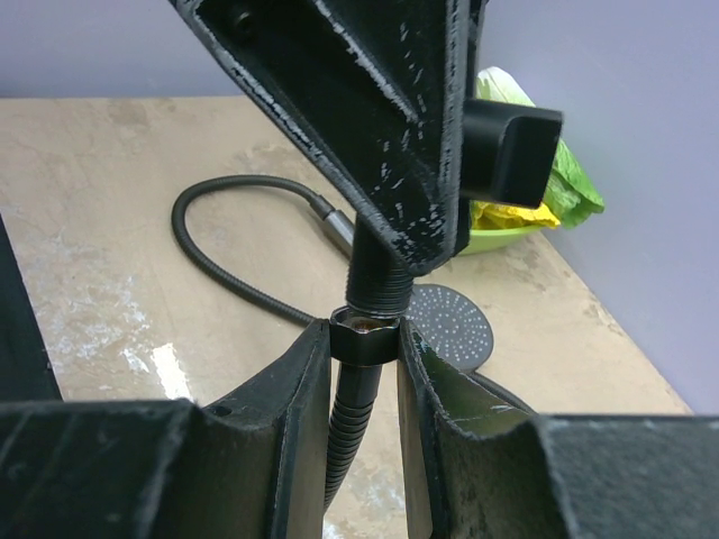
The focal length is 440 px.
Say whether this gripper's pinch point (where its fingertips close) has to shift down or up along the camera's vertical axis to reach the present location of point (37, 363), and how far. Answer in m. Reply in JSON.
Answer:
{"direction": "down", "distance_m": 0.051}

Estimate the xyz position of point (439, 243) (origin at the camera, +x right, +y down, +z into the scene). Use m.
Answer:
(0.017, -0.008, 0.107)

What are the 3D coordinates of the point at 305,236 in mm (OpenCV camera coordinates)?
(-76, -48, 531)

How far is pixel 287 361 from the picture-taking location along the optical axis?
0.342ft

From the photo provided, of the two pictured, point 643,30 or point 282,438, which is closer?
point 282,438

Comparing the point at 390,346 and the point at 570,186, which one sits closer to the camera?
the point at 390,346

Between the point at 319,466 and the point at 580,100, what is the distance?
72.0 cm

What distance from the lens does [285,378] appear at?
9.2cm

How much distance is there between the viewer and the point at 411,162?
0.104 metres

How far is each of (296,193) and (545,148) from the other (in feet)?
1.498

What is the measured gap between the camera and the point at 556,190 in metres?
0.596

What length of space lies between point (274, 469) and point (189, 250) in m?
0.423

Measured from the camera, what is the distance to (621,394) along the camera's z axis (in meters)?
0.605

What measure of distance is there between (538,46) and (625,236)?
326 millimetres

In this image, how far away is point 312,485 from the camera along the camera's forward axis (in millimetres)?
95

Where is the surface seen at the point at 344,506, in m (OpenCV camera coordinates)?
(-0.021, 0.197, 0.375)

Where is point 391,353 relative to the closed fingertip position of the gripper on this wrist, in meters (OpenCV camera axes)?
(0.009, 0.006, -0.012)

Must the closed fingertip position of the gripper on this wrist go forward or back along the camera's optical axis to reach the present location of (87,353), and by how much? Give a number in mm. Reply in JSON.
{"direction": "forward", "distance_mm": 213}

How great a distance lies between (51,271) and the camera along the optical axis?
1.272 feet

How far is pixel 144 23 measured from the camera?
0.525 metres

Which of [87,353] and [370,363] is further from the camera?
[87,353]

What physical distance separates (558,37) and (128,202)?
644 mm

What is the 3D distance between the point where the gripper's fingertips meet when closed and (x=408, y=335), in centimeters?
2.7

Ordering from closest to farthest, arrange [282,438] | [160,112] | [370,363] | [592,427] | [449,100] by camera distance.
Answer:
[592,427] < [282,438] < [449,100] < [370,363] < [160,112]

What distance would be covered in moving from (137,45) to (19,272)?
1.069ft

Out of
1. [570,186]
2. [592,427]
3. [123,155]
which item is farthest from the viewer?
[570,186]

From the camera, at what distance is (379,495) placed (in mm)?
393
